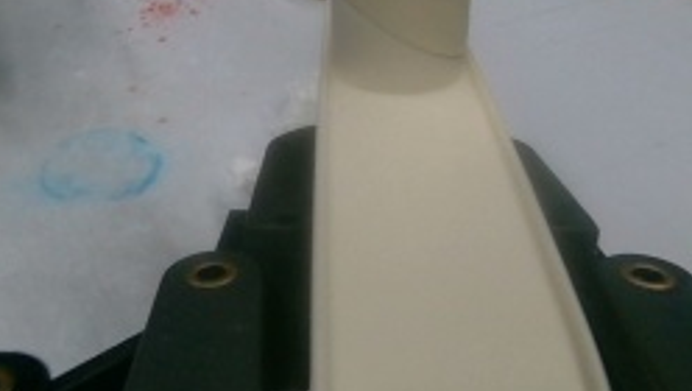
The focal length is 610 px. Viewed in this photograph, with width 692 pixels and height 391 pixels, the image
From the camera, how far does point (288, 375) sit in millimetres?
76

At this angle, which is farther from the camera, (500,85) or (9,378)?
(500,85)

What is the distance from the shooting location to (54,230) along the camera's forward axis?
228 millimetres

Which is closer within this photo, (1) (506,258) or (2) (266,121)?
(1) (506,258)

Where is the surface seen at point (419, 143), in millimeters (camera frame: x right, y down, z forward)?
(11, -8, 91)

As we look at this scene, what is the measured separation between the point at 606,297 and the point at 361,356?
0.029 metres

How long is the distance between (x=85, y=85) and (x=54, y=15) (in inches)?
2.88

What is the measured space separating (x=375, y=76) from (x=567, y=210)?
0.124ft

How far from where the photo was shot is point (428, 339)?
0.069 metres

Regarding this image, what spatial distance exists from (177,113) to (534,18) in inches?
8.87

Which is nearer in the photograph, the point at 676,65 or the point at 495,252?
the point at 495,252

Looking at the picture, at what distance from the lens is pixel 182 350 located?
6.2cm

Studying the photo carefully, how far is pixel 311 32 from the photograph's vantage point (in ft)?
1.105

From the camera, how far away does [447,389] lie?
65mm

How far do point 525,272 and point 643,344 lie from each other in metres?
0.016

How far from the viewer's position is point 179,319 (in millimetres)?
66

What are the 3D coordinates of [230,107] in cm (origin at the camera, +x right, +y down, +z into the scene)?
(-5.5, -4.2, 28.6)

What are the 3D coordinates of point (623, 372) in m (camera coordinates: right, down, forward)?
(0.029, 0.019, 0.065)

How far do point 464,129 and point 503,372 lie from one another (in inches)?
1.56

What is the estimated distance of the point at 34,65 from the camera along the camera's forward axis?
0.298 m

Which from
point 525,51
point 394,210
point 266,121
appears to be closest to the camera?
point 394,210

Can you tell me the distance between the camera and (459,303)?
72 mm

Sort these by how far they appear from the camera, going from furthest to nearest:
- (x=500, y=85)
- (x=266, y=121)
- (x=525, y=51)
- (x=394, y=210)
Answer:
(x=525, y=51) > (x=500, y=85) > (x=266, y=121) > (x=394, y=210)
